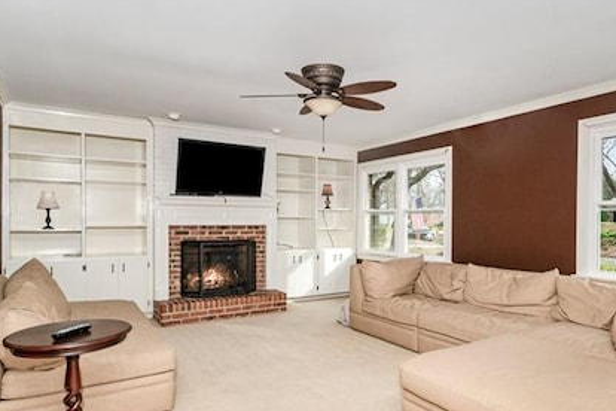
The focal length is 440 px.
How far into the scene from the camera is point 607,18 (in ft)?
8.79

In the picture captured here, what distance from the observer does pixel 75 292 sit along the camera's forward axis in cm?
566

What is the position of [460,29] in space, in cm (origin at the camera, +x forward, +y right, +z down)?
(293, 104, -119)

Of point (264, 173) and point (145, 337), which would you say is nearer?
point (145, 337)

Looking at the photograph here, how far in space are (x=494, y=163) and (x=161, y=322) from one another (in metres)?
4.52

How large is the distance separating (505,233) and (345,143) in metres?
3.36

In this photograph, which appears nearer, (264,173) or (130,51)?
(130,51)

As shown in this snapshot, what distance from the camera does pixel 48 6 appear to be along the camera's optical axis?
9.77 feet

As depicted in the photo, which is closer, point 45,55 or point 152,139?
point 45,55

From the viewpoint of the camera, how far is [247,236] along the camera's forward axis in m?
6.73

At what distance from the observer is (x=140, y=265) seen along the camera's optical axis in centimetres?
602

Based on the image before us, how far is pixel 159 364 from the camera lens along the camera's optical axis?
301 centimetres

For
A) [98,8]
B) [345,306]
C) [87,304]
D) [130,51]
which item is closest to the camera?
[98,8]

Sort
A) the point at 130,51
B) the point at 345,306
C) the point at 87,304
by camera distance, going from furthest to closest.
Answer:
the point at 345,306
the point at 87,304
the point at 130,51

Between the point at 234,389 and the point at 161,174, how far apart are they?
11.8 ft

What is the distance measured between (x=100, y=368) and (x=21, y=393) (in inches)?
15.8

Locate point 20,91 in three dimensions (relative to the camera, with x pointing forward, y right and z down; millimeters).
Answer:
(4982, -2940, -1160)

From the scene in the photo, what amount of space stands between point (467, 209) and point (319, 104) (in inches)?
114

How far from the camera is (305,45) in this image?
130 inches

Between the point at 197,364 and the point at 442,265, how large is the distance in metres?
2.85

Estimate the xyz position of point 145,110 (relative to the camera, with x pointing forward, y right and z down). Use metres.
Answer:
(5.64, -1.93, -1.13)

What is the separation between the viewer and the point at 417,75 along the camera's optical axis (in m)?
3.89

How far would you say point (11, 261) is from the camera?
217 inches
